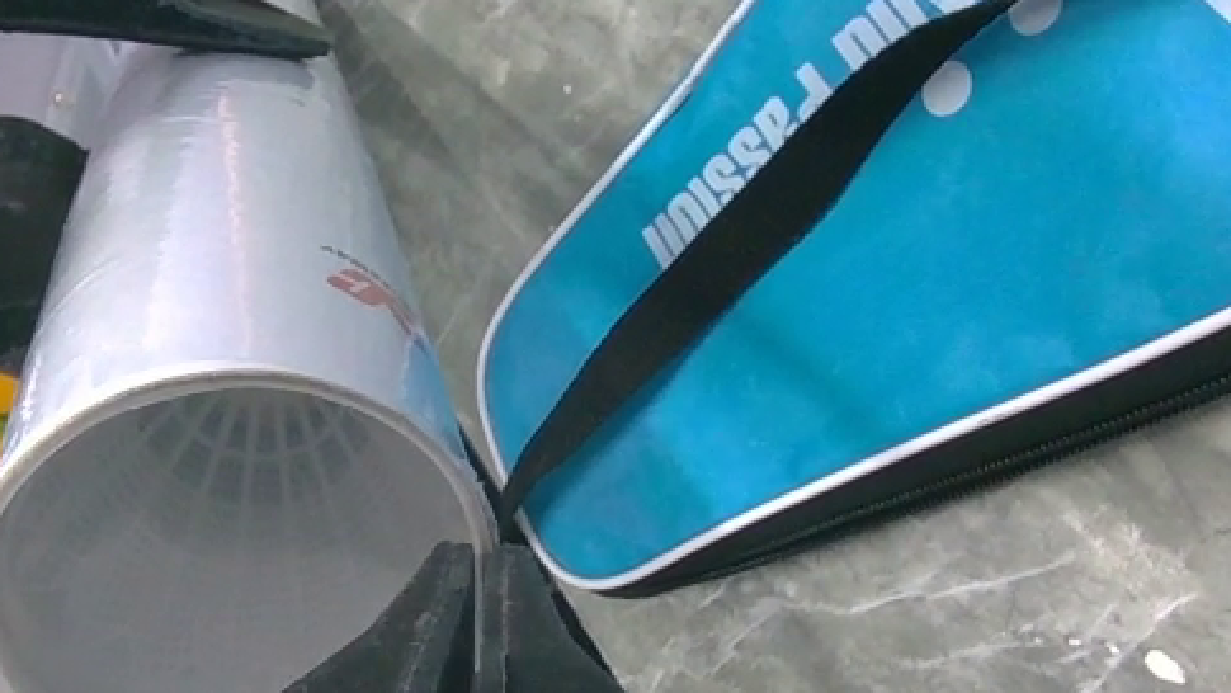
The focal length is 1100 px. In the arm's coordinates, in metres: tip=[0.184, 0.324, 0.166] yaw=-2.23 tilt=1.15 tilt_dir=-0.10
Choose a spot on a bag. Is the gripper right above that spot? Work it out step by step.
Bag: pixel (1214, 166)
Going straight down, the gripper lands at: (1019, 516)
Gap right in the image ≈ 0.046 m
Gap up in the image ≈ 0.068 m
Image right, in the arm's axes = (cos(yaw), sin(yaw)) = (cos(-2.23), sin(-2.23)) = (-0.612, -0.790)
Image up, in the arm's axes = (-sin(yaw), cos(yaw)) = (0.790, -0.612)
Move = gap right × image right + gap up × image up = 0.046 × (-0.612, -0.790) + 0.068 × (0.790, -0.612) = (0.026, -0.078) m
New position = tip + move = (0.184, 0.324) + (0.026, -0.078) = (0.210, 0.246) m
Distance to move = √(0.026² + (-0.078)²) = 0.082 m
Lined up (within 0.02 m)? 0.082 ≥ 0.02, so no
